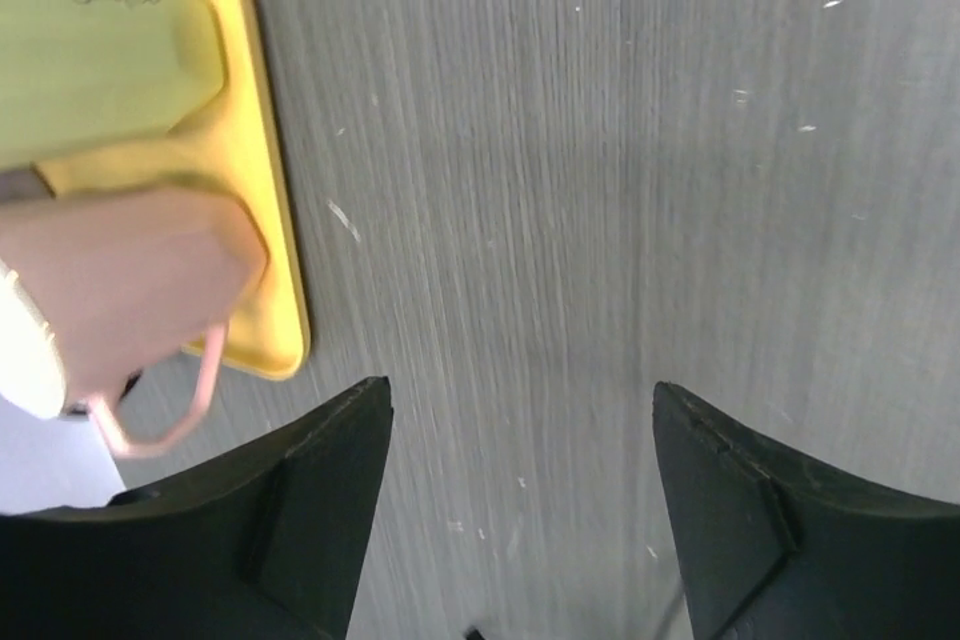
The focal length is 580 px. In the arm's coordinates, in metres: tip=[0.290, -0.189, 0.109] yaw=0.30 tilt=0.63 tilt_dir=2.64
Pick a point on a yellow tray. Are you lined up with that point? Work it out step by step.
Yellow tray: pixel (222, 146)
Going straight down, the gripper lands at: (632, 277)
Error right in the image ≈ -0.215 m
Error up in the image ≈ 0.037 m
Image right, in the arm's axes = (cos(yaw), sin(yaw)) = (cos(0.30), sin(0.30)) = (0.955, 0.296)
Image up, in the arm's axes = (-sin(yaw), cos(yaw)) = (-0.296, 0.955)
Move = error right * image right + error up * image up = -0.215 * (0.955, 0.296) + 0.037 * (-0.296, 0.955) = (-0.216, -0.028) m
Goal = tip + move = (0.290, -0.189) + (-0.216, -0.028) = (0.074, -0.217) m
Distance to move = sqrt((-0.216)^2 + (-0.028)^2) = 0.218 m
Lined up (within 0.02 m)? 0.218 >= 0.02, so no
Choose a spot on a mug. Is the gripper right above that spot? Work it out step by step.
Mug: pixel (112, 274)
Going straight down, the gripper lands at: (632, 277)
Error right in the image ≈ -0.190 m
Error up in the image ≈ -0.001 m
Image right, in the arm's axes = (cos(yaw), sin(yaw)) = (cos(0.30), sin(0.30)) = (0.955, 0.296)
Image up, in the arm's axes = (-sin(yaw), cos(yaw)) = (-0.296, 0.955)
Move = error right * image right + error up * image up = -0.190 * (0.955, 0.296) + (-0.001) * (-0.296, 0.955) = (-0.181, -0.057) m
Goal = tip + move = (0.290, -0.189) + (-0.181, -0.057) = (0.109, -0.246) m
Distance to move = sqrt((-0.181)^2 + (-0.057)^2) = 0.190 m
Lined up (within 0.02 m)? 0.190 >= 0.02, so no
